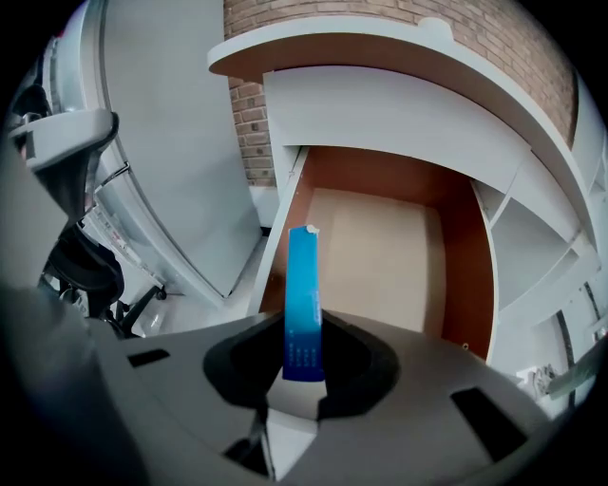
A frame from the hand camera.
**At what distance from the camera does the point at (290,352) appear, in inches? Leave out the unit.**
3

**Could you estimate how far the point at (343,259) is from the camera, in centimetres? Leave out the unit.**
22

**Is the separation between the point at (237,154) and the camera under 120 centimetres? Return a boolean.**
true

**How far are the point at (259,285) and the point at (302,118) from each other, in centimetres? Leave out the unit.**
17

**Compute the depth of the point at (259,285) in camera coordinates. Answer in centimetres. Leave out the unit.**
14

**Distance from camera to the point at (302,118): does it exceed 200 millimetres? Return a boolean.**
false

